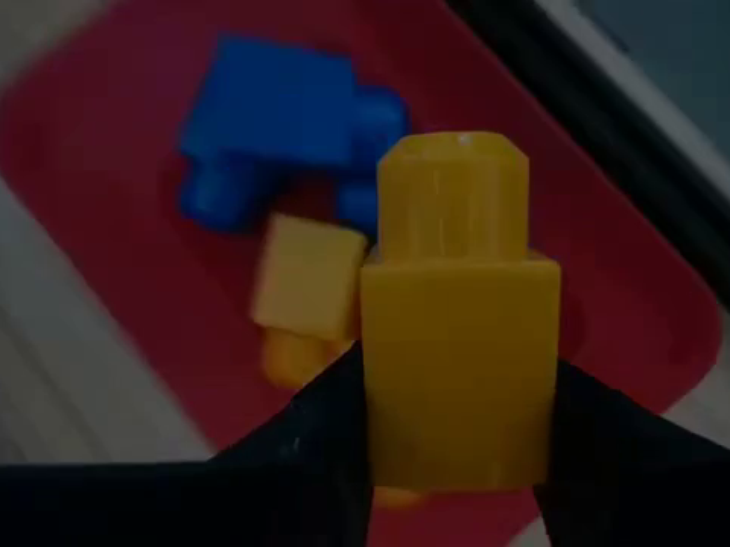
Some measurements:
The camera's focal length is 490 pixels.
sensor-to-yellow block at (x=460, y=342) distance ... 7.9 centimeters
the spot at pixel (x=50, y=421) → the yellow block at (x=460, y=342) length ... 19.9 centimeters
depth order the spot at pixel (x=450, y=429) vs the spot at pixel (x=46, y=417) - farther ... the spot at pixel (x=46, y=417)
